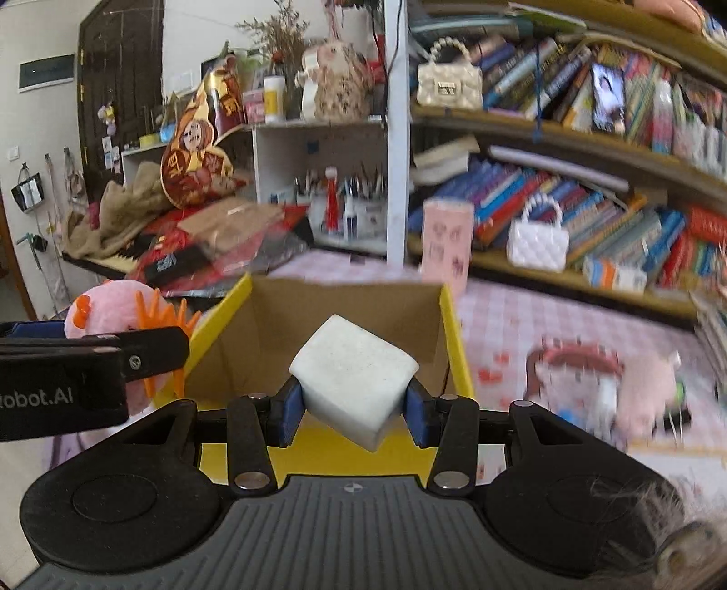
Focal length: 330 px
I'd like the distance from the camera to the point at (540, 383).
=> Roughly 398 mm.
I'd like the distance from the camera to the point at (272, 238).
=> Roughly 721 mm.
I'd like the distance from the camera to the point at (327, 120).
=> Roughly 631 mm.
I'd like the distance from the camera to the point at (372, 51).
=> Roughly 649 mm.
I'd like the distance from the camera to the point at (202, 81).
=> Roughly 779 mm.
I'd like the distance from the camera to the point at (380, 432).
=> Roughly 120 mm.
